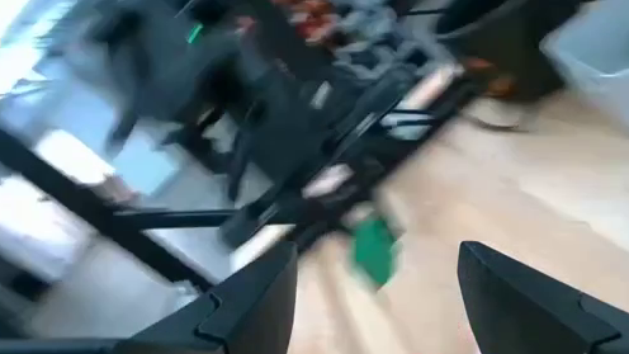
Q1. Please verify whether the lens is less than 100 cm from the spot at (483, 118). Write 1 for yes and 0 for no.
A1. 1

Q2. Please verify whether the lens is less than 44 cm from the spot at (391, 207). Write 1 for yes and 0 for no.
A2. 0

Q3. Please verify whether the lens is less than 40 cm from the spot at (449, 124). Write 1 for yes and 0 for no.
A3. 0

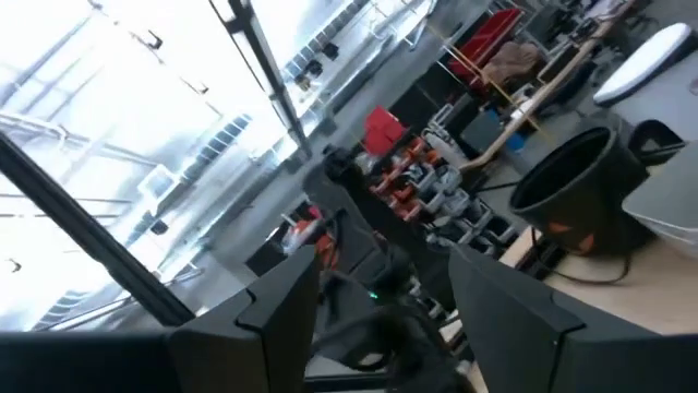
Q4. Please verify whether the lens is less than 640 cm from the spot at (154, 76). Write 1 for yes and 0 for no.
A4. 1

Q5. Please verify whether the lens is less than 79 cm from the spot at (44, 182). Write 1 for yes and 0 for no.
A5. 1

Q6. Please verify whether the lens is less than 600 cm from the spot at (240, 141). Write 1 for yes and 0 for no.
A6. 1

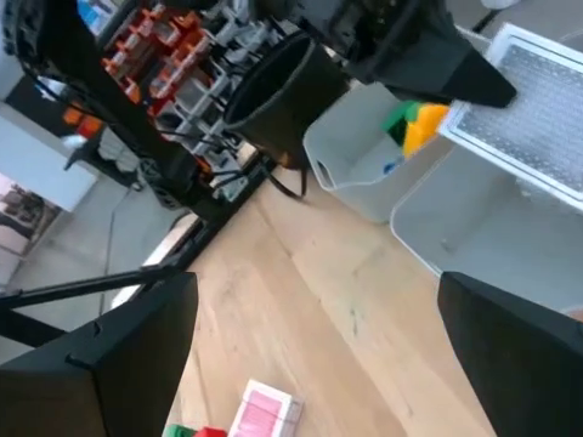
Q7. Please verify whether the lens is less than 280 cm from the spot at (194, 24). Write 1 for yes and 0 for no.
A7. 1

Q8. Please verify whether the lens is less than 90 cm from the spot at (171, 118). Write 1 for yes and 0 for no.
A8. 0

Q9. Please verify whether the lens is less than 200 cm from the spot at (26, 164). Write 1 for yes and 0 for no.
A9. 0

